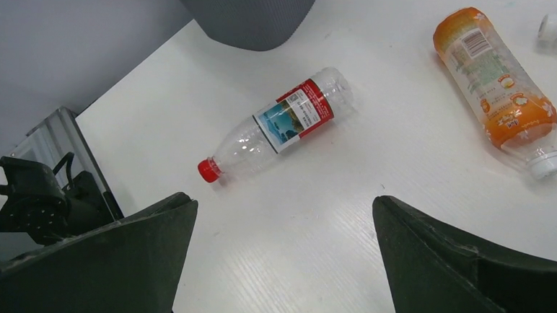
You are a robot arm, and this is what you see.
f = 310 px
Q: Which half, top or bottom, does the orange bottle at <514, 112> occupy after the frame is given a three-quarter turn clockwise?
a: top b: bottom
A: a
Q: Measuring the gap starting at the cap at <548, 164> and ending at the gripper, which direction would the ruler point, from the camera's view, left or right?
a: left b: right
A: a
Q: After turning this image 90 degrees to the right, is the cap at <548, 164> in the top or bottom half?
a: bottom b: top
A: a
